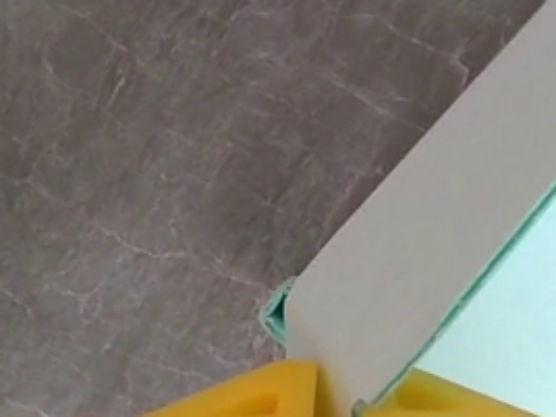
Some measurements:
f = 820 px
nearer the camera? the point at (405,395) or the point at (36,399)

It's the point at (405,395).

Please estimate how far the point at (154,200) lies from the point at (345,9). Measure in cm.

Looks like 7.3 cm.

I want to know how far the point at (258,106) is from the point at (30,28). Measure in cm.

Close to 6.5 cm.

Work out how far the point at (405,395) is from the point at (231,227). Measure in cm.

Roughly 13.6 cm.

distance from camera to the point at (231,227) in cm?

21.7 cm or so.

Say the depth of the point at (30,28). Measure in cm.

About 22.0 cm.

